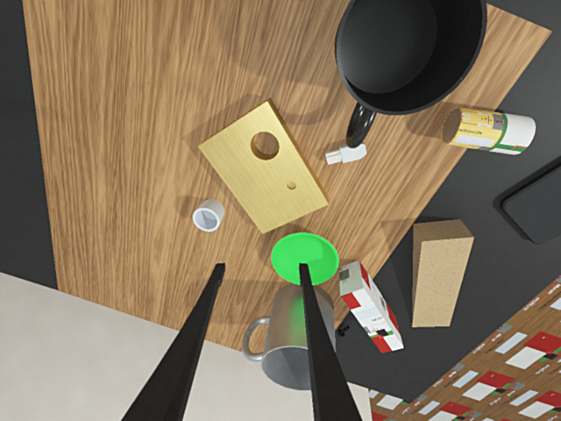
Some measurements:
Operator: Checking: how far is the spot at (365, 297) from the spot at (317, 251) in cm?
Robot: 7.9
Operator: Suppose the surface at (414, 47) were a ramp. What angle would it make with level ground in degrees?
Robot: 0
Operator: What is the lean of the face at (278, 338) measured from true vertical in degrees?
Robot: 0
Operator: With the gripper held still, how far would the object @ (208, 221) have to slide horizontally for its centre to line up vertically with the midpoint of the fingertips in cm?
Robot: 12.9
